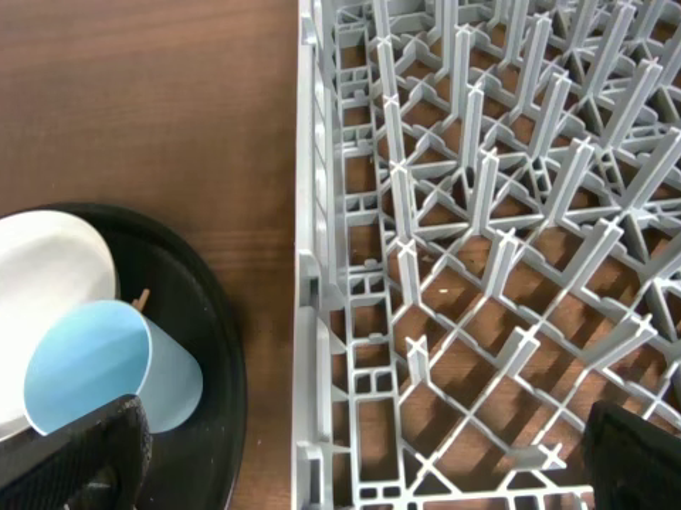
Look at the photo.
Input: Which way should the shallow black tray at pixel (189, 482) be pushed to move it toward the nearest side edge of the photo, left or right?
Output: left
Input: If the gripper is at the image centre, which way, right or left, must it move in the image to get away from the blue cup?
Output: right
